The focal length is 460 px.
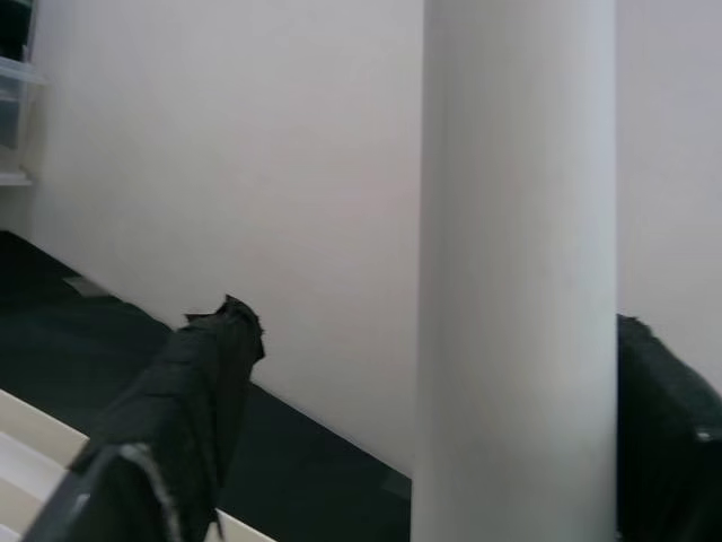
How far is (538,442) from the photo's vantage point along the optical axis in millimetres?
67

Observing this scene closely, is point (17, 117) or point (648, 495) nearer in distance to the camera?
point (648, 495)

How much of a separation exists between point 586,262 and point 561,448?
2.8cm

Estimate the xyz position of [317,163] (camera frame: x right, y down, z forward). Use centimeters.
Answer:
(-5.3, -11.6, 49.0)

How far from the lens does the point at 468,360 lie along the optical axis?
7.0 centimetres

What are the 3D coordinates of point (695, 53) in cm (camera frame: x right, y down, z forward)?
(27.6, -18.5, 38.9)

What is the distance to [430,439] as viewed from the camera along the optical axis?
0.239ft

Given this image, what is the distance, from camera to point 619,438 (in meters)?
0.07

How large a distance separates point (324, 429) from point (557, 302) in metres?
0.47

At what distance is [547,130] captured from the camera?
0.07m

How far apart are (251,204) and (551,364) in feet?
1.58

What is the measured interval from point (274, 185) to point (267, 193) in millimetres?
12

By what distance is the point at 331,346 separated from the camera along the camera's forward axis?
1.699ft

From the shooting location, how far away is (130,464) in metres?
0.06

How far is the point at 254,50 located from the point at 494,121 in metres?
0.48

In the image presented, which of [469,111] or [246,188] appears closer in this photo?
[469,111]

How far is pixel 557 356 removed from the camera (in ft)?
0.22

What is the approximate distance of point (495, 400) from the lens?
0.07m

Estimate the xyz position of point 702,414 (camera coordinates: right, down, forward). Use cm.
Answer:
(4.5, 1.9, 6.2)

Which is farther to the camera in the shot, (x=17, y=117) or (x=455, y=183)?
(x=17, y=117)
